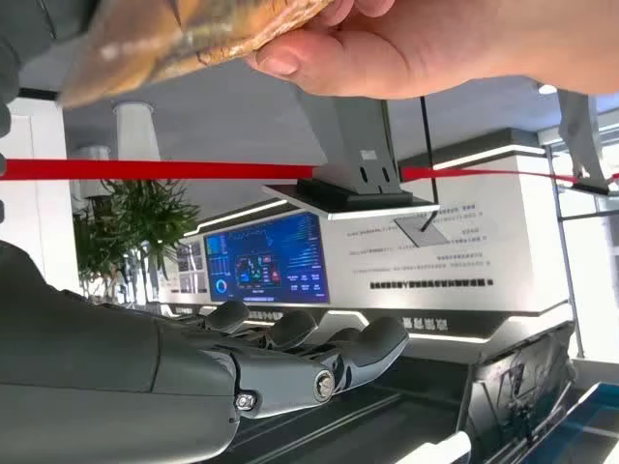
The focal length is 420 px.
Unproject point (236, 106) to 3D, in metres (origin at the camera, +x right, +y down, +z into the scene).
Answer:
(-0.501, -0.853, 2.820)

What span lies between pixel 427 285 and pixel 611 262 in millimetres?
1863

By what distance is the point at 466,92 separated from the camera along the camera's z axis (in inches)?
129.00

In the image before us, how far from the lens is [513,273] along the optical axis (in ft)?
14.501

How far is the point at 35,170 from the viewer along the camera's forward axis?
86.8 centimetres

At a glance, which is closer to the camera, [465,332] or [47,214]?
[47,214]

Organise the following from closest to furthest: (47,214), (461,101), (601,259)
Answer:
(47,214) → (461,101) → (601,259)

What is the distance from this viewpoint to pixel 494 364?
235.9cm

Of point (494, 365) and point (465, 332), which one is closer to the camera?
point (494, 365)

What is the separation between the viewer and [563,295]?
4.648m

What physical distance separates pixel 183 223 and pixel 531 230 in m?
3.517

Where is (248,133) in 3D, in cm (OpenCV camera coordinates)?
(-51.1, -80.8, 341.5)

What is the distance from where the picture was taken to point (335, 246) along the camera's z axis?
19.224 feet

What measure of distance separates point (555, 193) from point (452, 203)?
3.783 feet

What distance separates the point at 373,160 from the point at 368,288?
4470mm

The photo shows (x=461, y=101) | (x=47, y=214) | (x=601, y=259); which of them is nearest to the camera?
(x=47, y=214)

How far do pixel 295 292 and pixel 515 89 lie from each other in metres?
3.881

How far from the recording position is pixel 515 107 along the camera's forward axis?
3.826 metres

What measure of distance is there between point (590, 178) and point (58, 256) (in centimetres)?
327.3

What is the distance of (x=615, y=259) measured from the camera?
4520 millimetres

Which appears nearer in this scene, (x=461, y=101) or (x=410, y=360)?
(x=461, y=101)

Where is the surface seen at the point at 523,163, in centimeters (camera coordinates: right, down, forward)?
(222.3, -71.0, 449.3)

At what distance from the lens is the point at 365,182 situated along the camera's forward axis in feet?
3.865
